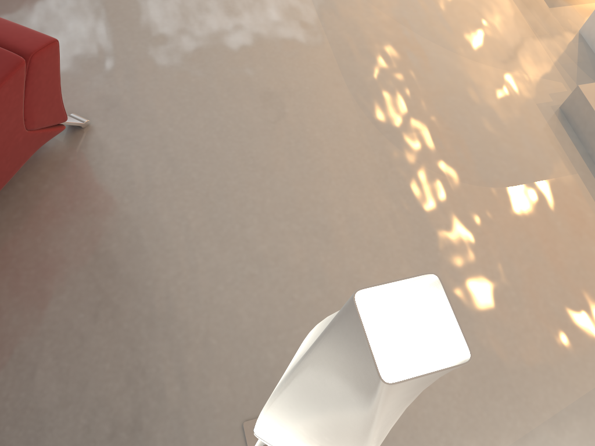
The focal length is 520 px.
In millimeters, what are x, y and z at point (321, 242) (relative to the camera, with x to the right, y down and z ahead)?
(119, 98, 2606)

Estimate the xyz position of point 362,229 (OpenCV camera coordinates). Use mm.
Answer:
(335, 35, 2667)

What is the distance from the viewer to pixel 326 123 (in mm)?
2962

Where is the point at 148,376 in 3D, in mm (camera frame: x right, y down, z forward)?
(-642, 659, 2219)

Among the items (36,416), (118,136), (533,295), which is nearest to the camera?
(36,416)

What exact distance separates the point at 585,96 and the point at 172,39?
2.48 meters

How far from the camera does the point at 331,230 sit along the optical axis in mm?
2644

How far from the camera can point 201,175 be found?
271 centimetres

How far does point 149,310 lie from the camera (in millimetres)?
2351

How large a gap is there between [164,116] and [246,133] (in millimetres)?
464

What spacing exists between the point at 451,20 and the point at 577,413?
2531 millimetres

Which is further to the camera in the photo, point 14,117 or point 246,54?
point 246,54

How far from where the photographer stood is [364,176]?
9.26 feet

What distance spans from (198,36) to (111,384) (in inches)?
82.2

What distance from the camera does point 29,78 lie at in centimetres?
211

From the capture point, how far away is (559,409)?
234 cm

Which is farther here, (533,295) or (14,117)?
(533,295)

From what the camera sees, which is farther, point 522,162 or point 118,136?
point 522,162

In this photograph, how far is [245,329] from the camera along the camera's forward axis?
92.8 inches

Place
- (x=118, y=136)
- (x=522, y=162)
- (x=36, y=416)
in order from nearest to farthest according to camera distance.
(x=36, y=416), (x=118, y=136), (x=522, y=162)

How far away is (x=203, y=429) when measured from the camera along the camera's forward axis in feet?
7.04

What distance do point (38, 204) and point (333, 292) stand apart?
4.96ft

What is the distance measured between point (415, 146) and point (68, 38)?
7.02 ft
